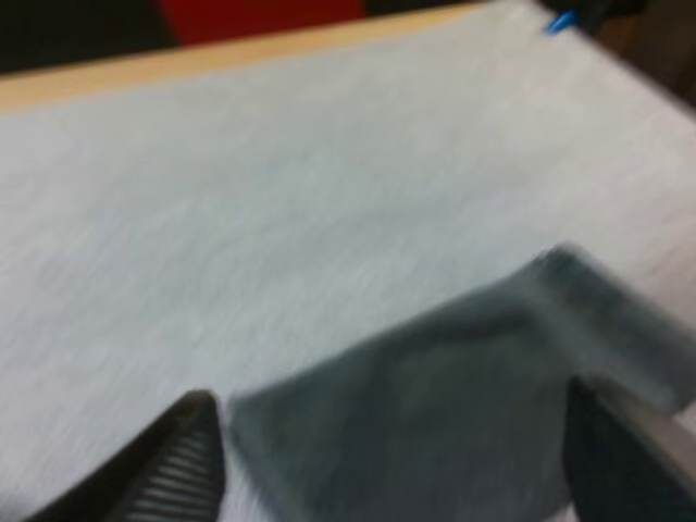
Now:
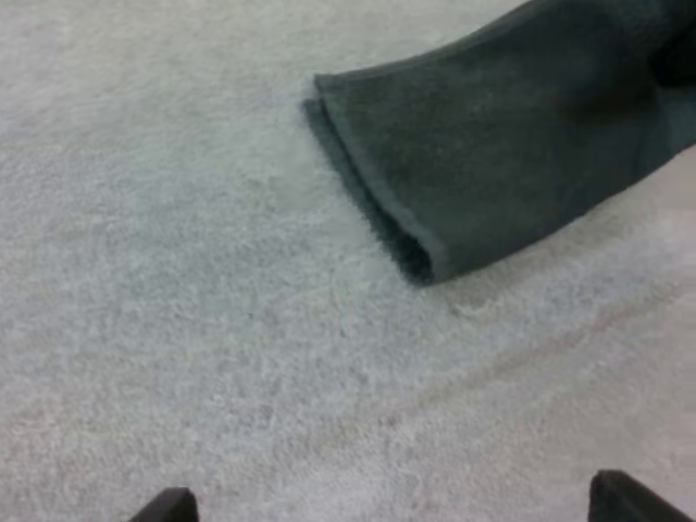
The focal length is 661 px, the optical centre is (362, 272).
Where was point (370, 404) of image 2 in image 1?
out of view
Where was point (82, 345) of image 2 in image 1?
out of view
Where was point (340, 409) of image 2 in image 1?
out of view
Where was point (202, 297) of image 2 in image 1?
out of view
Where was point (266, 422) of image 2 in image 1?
out of view
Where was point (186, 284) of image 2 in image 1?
out of view
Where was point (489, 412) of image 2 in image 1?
out of view
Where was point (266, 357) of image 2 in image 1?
out of view
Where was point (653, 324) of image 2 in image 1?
out of view
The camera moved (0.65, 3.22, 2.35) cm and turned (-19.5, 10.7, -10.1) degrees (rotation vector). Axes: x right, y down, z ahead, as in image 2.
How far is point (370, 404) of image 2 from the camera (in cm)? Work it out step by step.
Match in image 1: out of view, so can't triangulate
Depth by eye ≈ 30.3 cm
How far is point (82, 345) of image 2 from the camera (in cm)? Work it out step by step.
Match in image 1: out of view, so can't triangulate
Depth by eye ≈ 26.4 cm
